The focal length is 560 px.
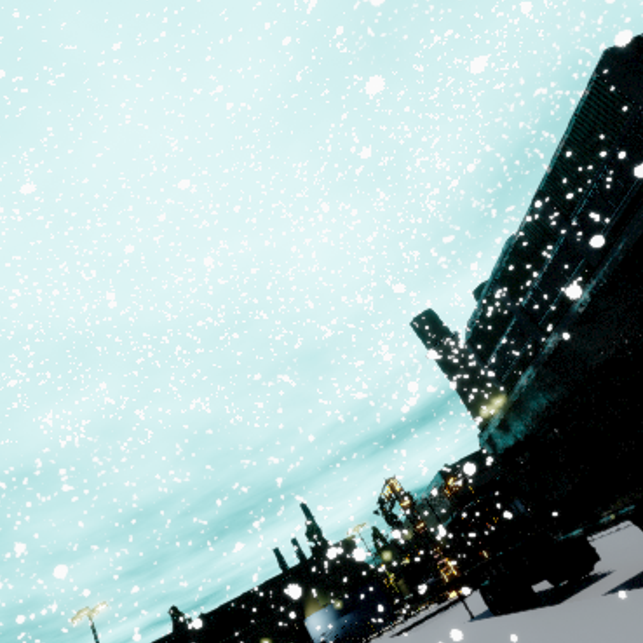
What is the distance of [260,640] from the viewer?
5712cm

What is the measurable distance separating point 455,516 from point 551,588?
4563 centimetres

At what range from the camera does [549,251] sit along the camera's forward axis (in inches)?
1296

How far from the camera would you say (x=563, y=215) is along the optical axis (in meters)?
30.7

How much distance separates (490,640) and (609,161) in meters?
23.1

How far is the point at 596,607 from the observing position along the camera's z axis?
27.0ft

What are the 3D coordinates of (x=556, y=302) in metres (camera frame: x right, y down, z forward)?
(13.33, -0.97, 34.20)

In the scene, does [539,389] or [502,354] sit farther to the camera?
[502,354]

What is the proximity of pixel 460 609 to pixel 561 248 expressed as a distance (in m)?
20.9

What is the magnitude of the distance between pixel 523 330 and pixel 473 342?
665 cm

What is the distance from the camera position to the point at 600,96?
26.0m

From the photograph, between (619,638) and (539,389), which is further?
(539,389)

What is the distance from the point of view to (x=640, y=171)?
288 inches

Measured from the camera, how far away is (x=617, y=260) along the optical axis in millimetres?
7464

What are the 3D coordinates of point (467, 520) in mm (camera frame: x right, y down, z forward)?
(14839, 20858, 59254)

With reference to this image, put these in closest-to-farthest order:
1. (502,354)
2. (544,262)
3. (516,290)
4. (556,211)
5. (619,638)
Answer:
1. (619,638)
2. (556,211)
3. (544,262)
4. (516,290)
5. (502,354)

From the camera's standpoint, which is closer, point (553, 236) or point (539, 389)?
point (539, 389)

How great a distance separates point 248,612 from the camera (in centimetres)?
6544

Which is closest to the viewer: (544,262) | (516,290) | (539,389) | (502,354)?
(539,389)

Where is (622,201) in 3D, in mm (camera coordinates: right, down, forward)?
(13367, -5313, 27273)

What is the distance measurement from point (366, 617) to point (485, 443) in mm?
61573

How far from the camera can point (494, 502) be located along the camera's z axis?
206 ft

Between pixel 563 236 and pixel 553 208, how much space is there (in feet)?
5.13
